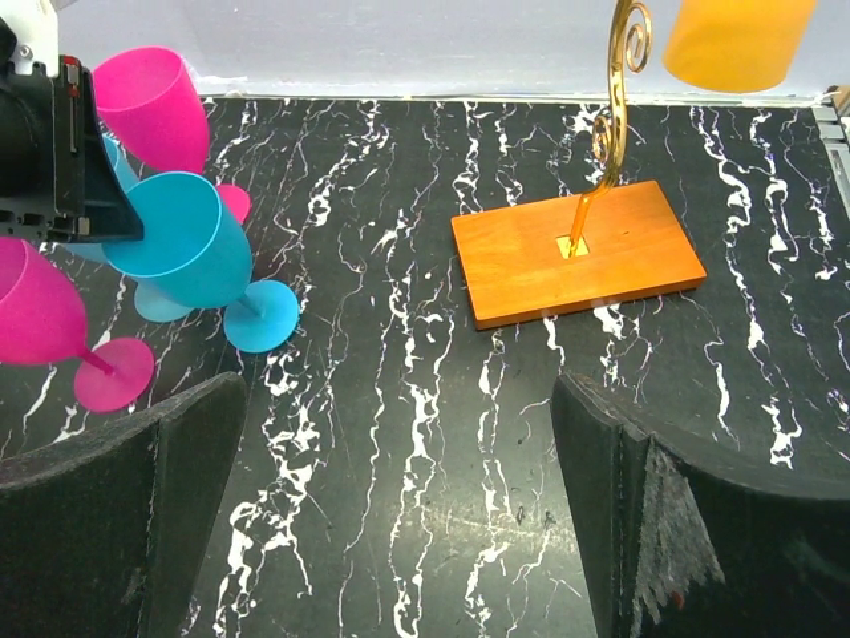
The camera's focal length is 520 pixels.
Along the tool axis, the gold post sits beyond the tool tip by 25.4cm.
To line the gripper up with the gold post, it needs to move 14.0cm to the right.
